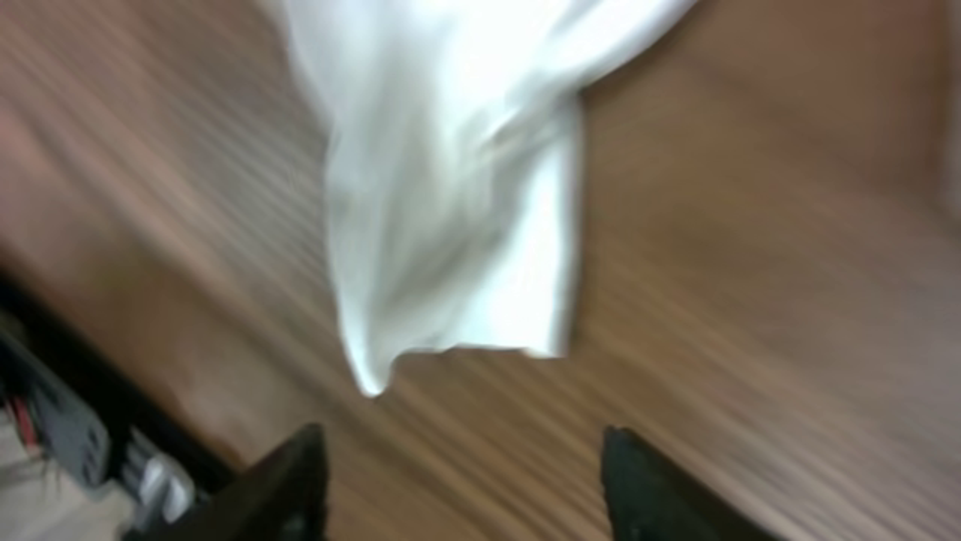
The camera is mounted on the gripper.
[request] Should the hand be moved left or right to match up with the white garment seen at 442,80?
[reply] left
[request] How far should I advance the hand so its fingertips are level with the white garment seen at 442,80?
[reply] 88 millimetres
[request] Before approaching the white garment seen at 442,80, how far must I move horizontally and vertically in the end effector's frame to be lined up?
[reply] left by 11 millimetres, up by 62 millimetres
